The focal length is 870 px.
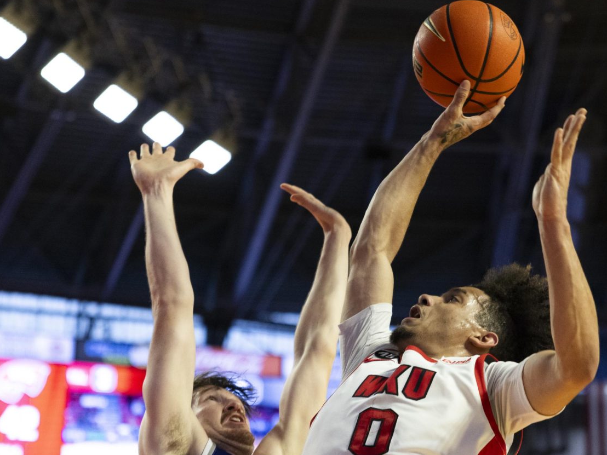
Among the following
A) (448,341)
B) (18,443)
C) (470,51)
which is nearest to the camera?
(448,341)

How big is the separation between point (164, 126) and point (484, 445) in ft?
23.6

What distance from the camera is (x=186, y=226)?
1317cm

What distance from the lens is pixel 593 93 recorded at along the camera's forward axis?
35.5 ft

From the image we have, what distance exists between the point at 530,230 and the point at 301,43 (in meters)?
4.90

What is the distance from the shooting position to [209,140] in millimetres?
9775

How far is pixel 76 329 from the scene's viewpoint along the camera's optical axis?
1382cm

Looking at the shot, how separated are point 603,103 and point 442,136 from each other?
8.96m

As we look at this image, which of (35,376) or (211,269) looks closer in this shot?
(35,376)

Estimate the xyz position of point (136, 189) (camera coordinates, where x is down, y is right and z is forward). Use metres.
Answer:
(-0.53, -2.36, 12.31)

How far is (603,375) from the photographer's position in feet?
47.7

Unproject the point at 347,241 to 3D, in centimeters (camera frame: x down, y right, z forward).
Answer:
(6, 19, 376)

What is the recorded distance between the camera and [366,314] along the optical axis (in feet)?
10.0

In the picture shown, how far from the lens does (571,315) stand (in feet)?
7.13

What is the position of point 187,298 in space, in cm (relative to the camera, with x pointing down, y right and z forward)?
(26, -43, 322)

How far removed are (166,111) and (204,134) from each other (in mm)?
871

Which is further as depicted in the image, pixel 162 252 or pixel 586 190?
pixel 586 190

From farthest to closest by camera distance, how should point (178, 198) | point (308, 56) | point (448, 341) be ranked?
point (178, 198) > point (308, 56) > point (448, 341)

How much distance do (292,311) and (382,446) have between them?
39.1 ft

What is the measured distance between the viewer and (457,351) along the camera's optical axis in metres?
2.78

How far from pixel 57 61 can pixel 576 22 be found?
613 cm

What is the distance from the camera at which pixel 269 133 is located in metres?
10.9

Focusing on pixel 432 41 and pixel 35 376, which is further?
pixel 35 376
